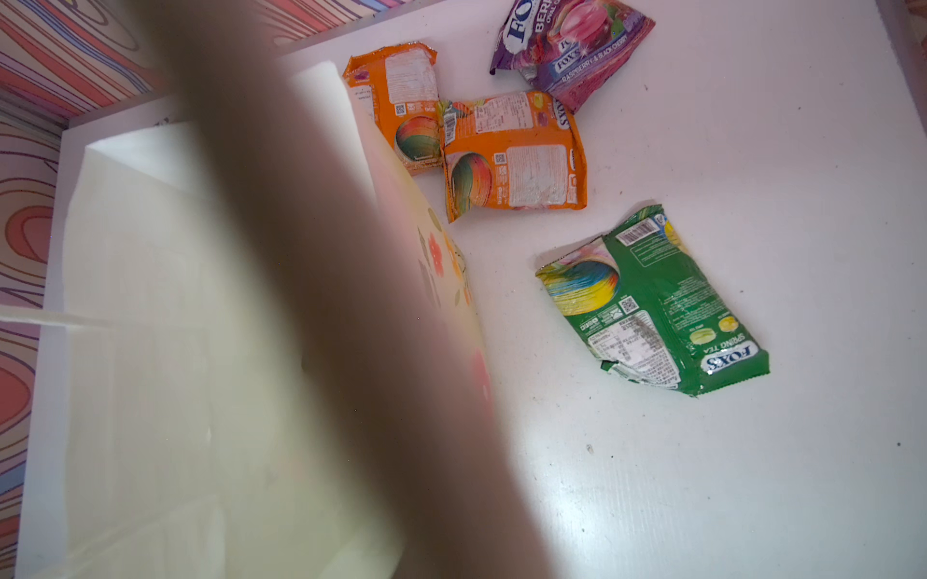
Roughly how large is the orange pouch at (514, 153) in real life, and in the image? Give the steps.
Actual span ≈ 14.5 cm
Edges: (444, 160), (582, 147)
Span in pixels = √((582 - 444)² + (160 - 147)²) = 139 px
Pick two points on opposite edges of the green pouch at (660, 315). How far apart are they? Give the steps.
Actual span ≈ 11.3 cm
Edges: (600, 359), (707, 282)
Span in pixels = √((707 - 600)² + (359 - 282)²) = 132 px
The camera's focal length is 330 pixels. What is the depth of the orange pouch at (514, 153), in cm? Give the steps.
Distance = focal length · actual span / span in pixels = 330 · 14.5 / 139 = 34.4 cm
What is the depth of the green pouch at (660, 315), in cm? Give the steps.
Distance = focal length · actual span / span in pixels = 330 · 11.3 / 132 = 28.3 cm
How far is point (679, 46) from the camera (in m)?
0.343
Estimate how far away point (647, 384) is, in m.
0.285
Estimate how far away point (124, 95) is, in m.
0.561
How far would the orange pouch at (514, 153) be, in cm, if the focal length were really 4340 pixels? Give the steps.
Distance = focal length · actual span / span in pixels = 4340 · 14.5 / 139 = 452.7 cm
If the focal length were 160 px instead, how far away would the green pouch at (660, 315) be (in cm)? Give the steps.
Distance = focal length · actual span / span in pixels = 160 · 11.3 / 132 = 13.7 cm
